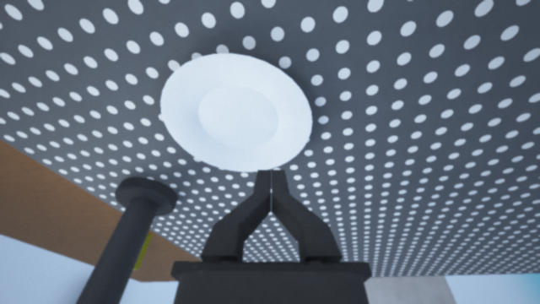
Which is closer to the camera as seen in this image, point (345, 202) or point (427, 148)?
point (427, 148)

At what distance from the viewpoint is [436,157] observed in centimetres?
26.8

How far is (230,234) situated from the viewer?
9.9 centimetres

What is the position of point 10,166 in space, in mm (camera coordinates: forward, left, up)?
(1842, 2180, -124)

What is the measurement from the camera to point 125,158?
296 mm

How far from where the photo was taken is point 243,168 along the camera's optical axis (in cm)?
27.9

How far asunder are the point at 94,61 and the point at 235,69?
129 mm

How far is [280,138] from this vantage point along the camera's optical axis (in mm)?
245

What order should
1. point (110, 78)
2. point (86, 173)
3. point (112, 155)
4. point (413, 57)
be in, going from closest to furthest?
1. point (413, 57)
2. point (110, 78)
3. point (112, 155)
4. point (86, 173)

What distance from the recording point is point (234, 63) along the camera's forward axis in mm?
178

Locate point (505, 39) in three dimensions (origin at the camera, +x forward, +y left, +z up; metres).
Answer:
(0.167, -0.180, 0.086)

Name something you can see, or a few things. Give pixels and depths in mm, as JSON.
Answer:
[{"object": "plate", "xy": [236, 112], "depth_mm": 226}]

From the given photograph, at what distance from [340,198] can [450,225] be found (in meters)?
0.231

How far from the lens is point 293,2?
156 mm

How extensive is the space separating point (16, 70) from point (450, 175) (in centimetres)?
49.7

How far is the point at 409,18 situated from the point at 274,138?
15.5 cm

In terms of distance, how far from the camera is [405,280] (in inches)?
42.75
